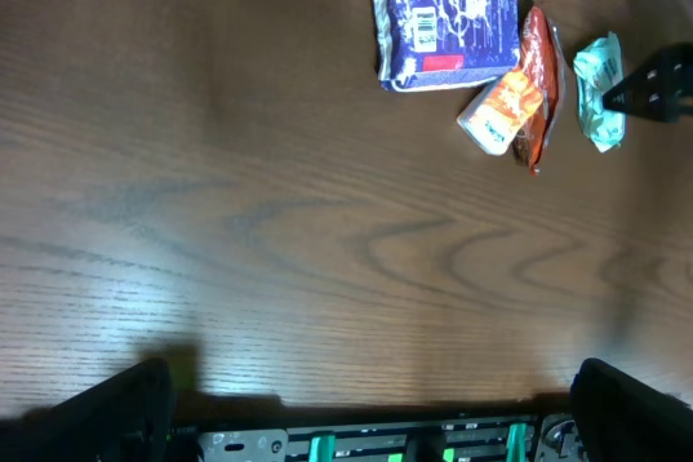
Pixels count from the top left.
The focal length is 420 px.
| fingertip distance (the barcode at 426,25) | 0.32 meters |
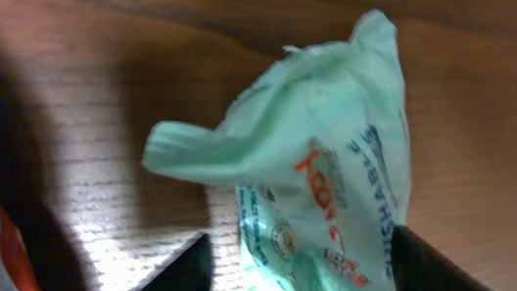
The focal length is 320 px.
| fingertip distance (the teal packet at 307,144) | 0.04 meters |
